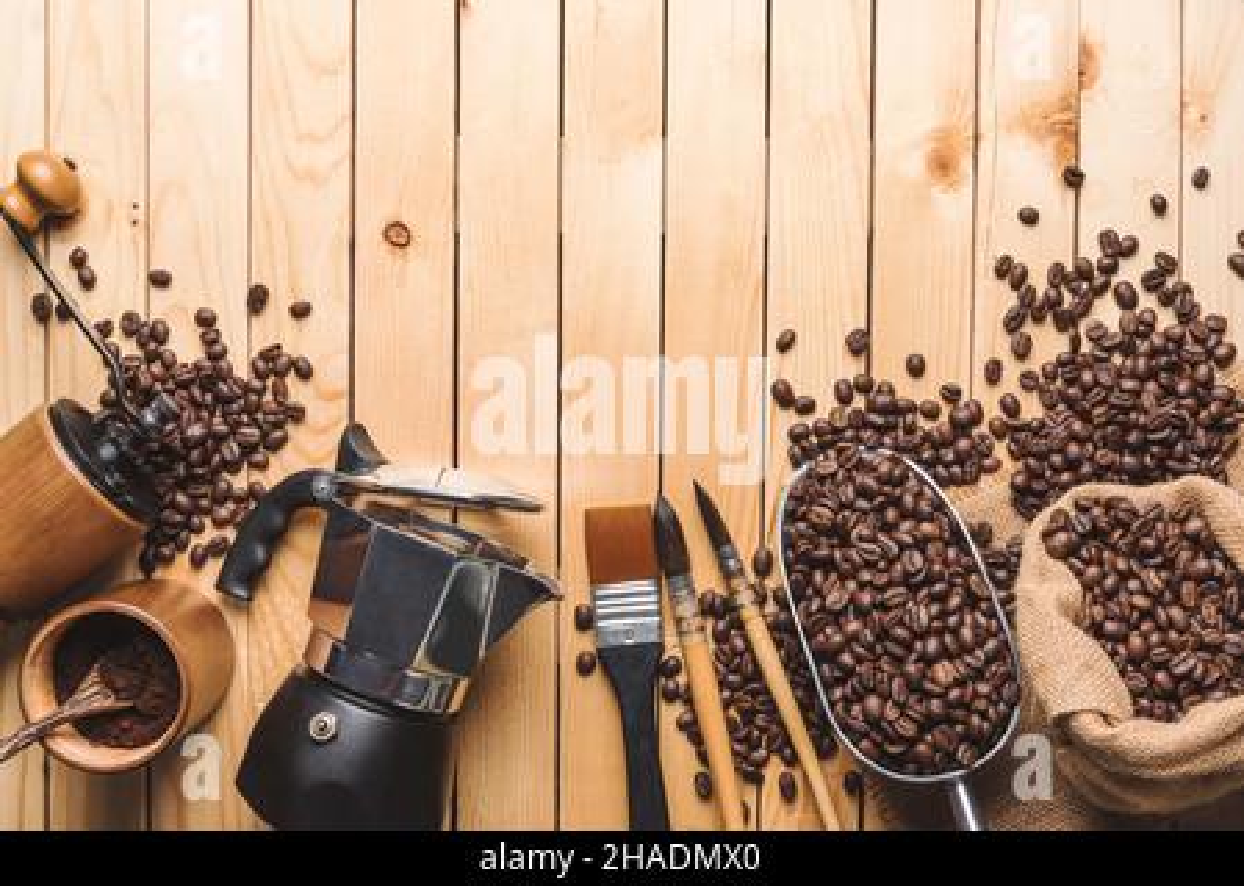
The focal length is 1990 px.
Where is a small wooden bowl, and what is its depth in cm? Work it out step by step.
Position in the image: (173, 629)
Endpoints: (29, 718), (223, 616)
Apparent size = sqrt((223 - 29)**2 + (718 - 616)**2) = 219 px
Physical size ~ 10.4 cm
Depth = focal length * physical size / apparent size = 1990 * 10.4 / 219 = 94.5 cm
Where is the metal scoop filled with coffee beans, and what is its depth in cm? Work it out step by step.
Position in the image: (899, 621)
Endpoints: (832, 449), (979, 829)
Apparent size = sqrt((979 - 832)**2 + (829 - 449)**2) = 407 px
Physical size ~ 19.4 cm
Depth = focal length * physical size / apparent size = 1990 * 19.4 / 407 = 94.9 cm
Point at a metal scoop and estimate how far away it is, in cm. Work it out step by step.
Position in the image: (943, 779)
Endpoints: (860, 447), (965, 829)
Apparent size = sqrt((965 - 860)**2 + (829 - 447)**2) = 396 px
Physical size ~ 18.6 cm
Depth = focal length * physical size / apparent size = 1990 * 18.6 / 396 = 93.5 cm
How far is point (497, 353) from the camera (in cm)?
100.5
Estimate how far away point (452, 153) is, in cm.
100.5
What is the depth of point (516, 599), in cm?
92.3
